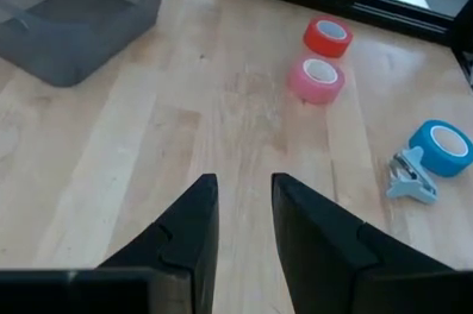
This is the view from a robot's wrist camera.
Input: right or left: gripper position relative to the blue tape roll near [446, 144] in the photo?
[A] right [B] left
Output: [B]
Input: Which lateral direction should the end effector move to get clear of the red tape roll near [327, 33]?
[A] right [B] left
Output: [B]
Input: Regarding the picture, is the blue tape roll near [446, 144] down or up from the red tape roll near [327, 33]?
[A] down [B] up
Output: [A]
